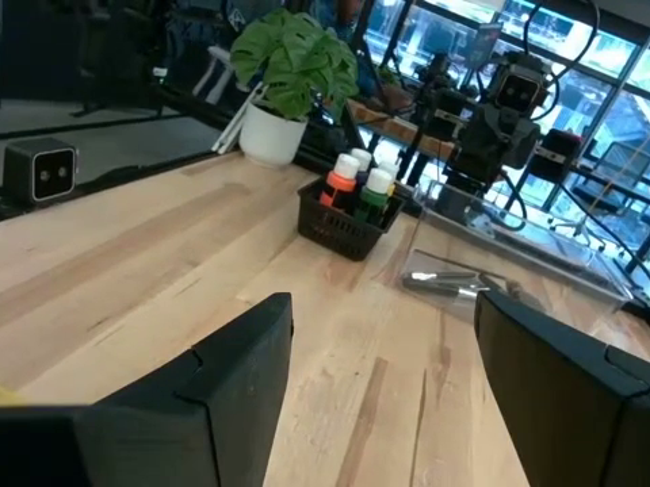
checking depth order, the black square tray at (348, 223) or the point at (301, 127) nearer the camera? black square tray at (348, 223)
checking depth order, the point at (642, 195) or the point at (202, 409) nearer the camera? point at (202, 409)
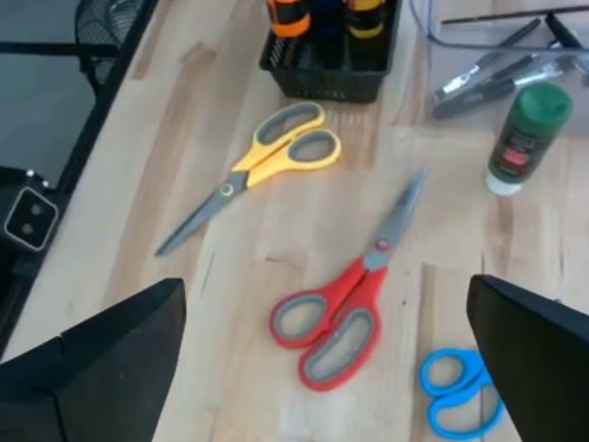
checking depth order, the point at (330, 317) or the pots at (368, 7) nearer the camera? point at (330, 317)
checking depth order, the point at (258, 306) or the point at (177, 80) nearer the camera? point at (258, 306)
